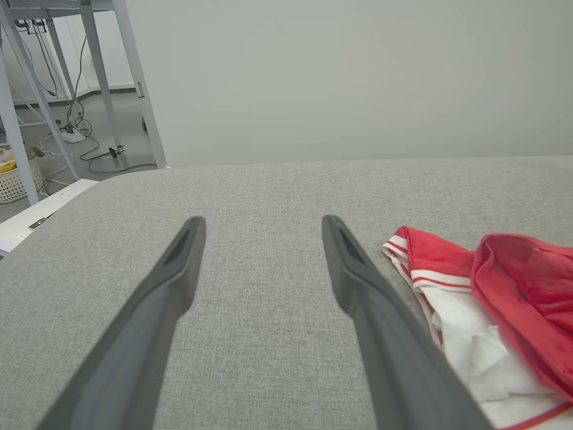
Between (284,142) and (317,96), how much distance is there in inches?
4.98

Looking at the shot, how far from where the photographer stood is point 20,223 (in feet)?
2.251

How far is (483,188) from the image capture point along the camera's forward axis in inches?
14.99

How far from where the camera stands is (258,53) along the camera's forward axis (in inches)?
23.26

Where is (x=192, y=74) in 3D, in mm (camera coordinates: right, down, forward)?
(-205, -311, 620)

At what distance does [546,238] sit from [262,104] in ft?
1.759

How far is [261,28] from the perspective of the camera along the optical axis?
565 millimetres

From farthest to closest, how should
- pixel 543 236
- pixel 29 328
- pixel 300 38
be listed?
pixel 300 38, pixel 543 236, pixel 29 328

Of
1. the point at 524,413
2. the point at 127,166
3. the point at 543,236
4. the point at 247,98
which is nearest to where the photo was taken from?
the point at 524,413

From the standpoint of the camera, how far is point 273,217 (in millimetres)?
336

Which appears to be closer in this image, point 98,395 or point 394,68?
point 98,395

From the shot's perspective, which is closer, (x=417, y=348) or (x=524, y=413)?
(x=417, y=348)

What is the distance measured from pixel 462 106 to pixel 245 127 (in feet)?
1.508

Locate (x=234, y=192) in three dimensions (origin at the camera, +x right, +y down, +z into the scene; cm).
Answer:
(-6.9, -3.0, 38.6)

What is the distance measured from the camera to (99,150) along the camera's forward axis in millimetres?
1570

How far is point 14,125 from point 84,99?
2.269 m

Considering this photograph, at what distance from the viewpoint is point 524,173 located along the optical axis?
42.1 cm

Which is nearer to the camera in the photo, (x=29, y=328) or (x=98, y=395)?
(x=98, y=395)

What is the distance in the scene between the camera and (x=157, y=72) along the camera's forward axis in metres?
0.620

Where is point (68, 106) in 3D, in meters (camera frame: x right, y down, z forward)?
(-1.864, -0.934, 2.275)

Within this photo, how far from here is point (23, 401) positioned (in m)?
0.180

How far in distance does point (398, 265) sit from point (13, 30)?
1474mm

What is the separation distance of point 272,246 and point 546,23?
25.86 inches
